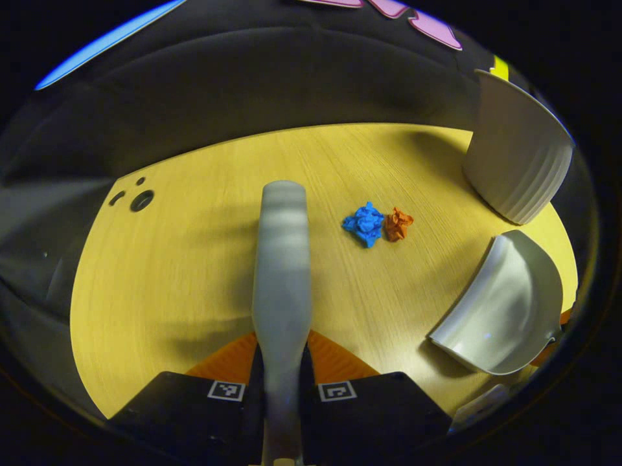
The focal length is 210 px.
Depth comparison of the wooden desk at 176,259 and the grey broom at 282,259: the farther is the wooden desk.
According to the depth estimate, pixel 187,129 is 0.283 m from the camera.
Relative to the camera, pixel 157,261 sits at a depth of 0.202 m.
